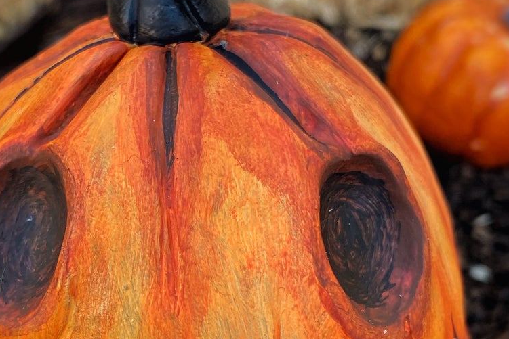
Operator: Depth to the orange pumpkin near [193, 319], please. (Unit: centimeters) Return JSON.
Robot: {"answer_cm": 19}
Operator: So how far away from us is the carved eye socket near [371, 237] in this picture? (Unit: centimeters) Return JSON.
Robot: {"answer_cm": 20}
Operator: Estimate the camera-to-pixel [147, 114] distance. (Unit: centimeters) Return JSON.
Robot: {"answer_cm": 19}
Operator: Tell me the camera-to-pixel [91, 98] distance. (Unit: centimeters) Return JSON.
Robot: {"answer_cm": 20}
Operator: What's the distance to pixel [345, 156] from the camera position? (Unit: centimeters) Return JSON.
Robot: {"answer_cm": 19}
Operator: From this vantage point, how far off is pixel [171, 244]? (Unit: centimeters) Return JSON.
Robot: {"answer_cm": 19}
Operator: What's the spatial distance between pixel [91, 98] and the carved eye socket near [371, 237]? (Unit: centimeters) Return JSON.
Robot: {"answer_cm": 5}
